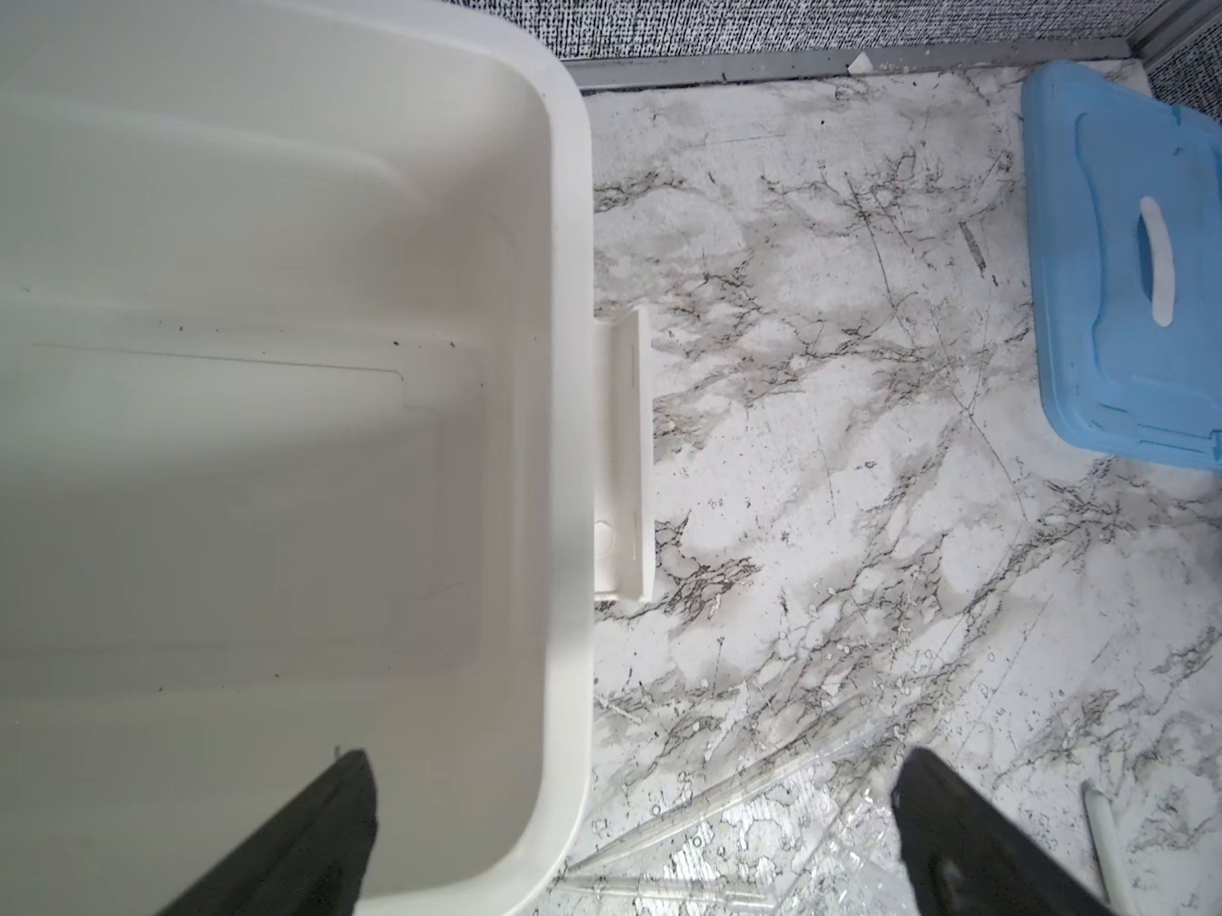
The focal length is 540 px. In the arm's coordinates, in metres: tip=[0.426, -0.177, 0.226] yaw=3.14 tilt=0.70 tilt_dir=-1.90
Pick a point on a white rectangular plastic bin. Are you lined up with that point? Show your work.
White rectangular plastic bin: at (233, 419)
Where the gripper would land if lowered straight down: (580, 724)
Error right in the picture ≈ -0.155 m
Error up in the picture ≈ 0.115 m
Picture right, in the arm's axes = (cos(yaw), sin(yaw)) = (cos(3.14), sin(3.14)) = (-1.000, 0.002)
Picture up, in the arm's axes = (-sin(yaw), cos(yaw)) = (-0.002, -1.000)
Move = error right * picture right + error up * picture up = -0.155 * (-1.000, 0.002) + 0.115 * (-0.002, -1.000) = (0.155, -0.115) m
New position = tip + move = (0.426, -0.177) + (0.155, -0.115) = (0.581, -0.292) m
Length of the move = sqrt(0.155^2 + (-0.115)^2) = 0.193 m
Lined up (within 0.02 m)? 0.193 >= 0.02, so no
